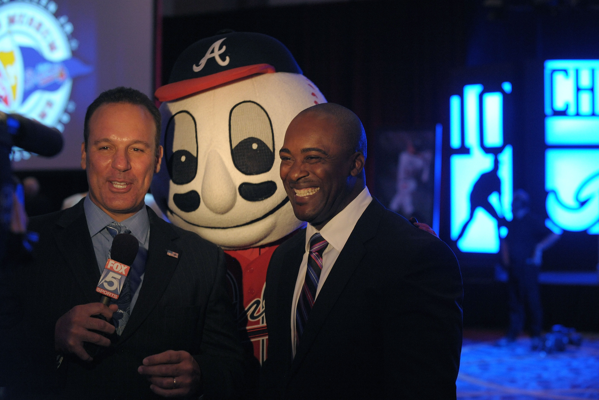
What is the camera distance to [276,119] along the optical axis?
2.20m

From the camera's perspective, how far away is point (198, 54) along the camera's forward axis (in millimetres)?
2340

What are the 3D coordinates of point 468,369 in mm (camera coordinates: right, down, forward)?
(1751, 1750, 5223)

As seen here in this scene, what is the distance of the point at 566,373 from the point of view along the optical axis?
5070 millimetres

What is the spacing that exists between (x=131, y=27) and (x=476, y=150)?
14.2 ft

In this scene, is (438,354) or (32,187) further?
(32,187)

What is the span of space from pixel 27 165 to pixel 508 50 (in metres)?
7.08

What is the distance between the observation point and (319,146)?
5.33 feet

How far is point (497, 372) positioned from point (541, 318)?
136 cm

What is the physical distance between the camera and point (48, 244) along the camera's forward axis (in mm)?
1605

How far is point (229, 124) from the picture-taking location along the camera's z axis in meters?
2.19

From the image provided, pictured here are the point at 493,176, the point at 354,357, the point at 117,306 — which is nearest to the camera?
the point at 117,306

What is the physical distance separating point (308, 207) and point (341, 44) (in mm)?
7648

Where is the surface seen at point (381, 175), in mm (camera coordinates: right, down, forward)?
(1260, -374, 7789)

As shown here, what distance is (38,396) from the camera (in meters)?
1.44

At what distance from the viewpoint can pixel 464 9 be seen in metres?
8.12

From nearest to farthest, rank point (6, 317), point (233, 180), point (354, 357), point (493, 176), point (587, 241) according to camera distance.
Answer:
point (6, 317) → point (354, 357) → point (233, 180) → point (493, 176) → point (587, 241)

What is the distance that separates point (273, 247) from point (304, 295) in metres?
0.70

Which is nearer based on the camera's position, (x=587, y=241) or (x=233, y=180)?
(x=233, y=180)

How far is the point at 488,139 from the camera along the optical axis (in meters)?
6.47

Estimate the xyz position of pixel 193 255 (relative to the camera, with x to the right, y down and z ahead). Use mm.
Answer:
(-368, 195, 1760)

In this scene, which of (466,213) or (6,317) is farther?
(466,213)

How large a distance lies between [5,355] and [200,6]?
9.80m
